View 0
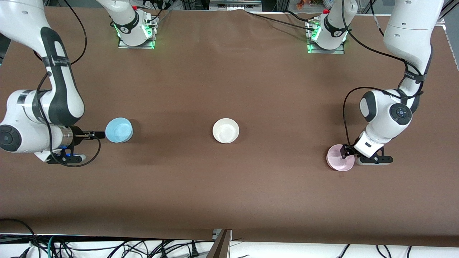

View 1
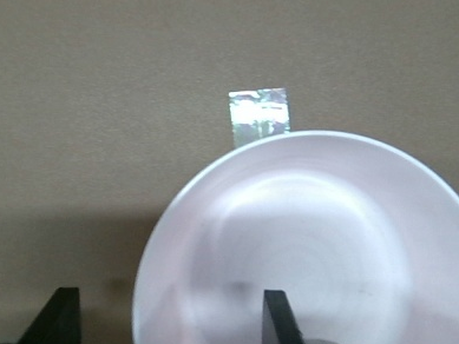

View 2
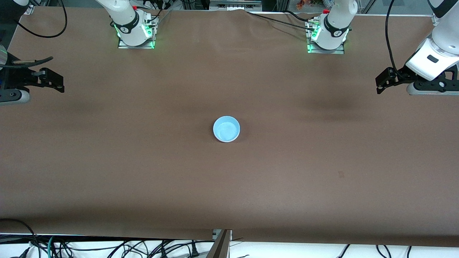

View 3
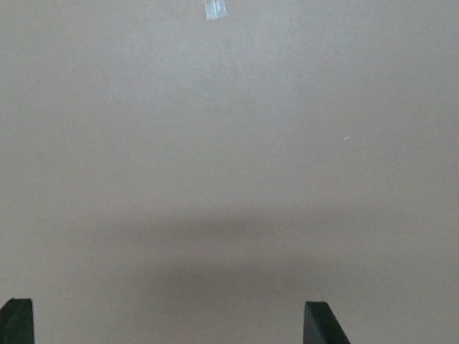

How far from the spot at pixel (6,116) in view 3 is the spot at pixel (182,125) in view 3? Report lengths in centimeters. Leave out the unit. 22.1
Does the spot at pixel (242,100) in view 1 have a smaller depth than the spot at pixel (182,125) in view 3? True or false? true
